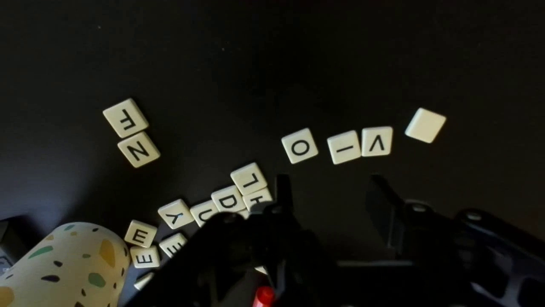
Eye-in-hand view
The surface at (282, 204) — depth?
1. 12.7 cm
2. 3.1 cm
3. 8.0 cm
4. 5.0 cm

1

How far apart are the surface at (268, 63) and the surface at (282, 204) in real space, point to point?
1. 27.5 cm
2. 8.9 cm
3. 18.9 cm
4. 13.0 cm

2

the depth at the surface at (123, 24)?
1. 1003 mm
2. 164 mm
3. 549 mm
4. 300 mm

2

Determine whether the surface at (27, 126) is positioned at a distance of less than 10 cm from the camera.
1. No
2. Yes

1

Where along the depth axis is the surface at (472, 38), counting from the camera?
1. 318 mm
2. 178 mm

2

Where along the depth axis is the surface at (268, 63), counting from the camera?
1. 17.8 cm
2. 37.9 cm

1

